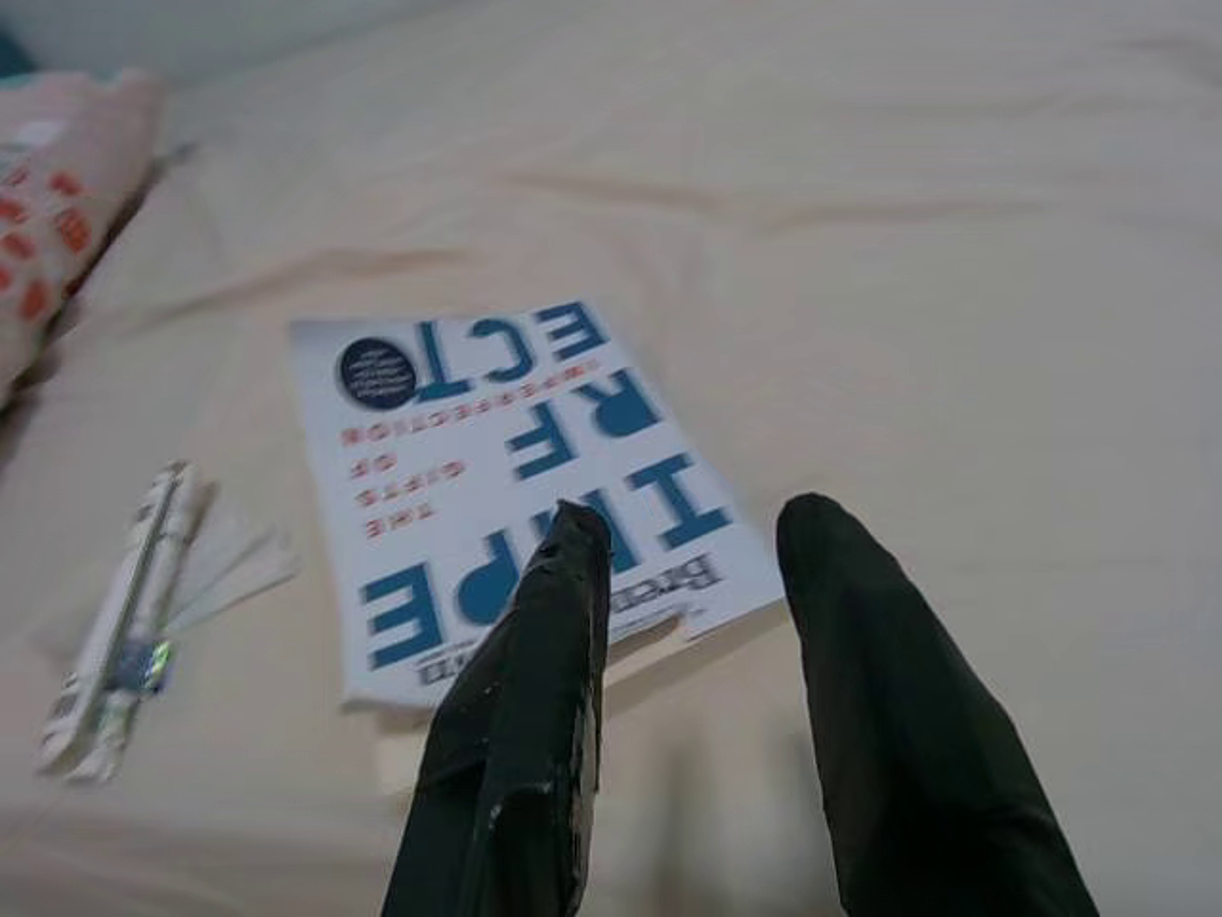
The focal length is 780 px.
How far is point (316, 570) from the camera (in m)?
0.34
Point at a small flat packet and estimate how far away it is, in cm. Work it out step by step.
Location: (125, 619)
Endpoints: (71, 782), (199, 484)
Apparent span = sqrt((199 - 71)^2 + (782 - 484)^2) = 324 px
True span: about 14.6 cm
Distance = focal length * true span / apparent span = 780 * 14.6 / 324 = 35.1 cm
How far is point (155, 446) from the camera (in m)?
0.45
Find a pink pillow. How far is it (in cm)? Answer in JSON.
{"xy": [60, 182], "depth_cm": 62.2}
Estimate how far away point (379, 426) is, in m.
0.33
